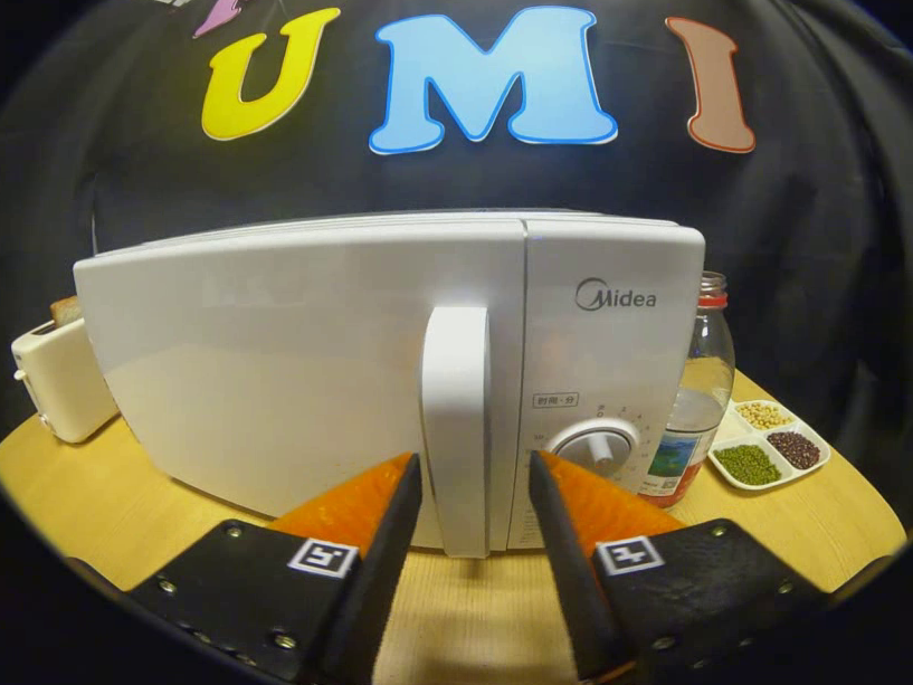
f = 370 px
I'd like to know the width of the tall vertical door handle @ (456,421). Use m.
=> around 0.020m
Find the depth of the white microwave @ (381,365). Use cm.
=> around 13.0cm
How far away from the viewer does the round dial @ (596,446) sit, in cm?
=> around 14.0cm
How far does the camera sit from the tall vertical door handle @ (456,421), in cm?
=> around 10.8cm
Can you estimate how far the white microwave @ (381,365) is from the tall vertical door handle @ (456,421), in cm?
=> around 4.0cm
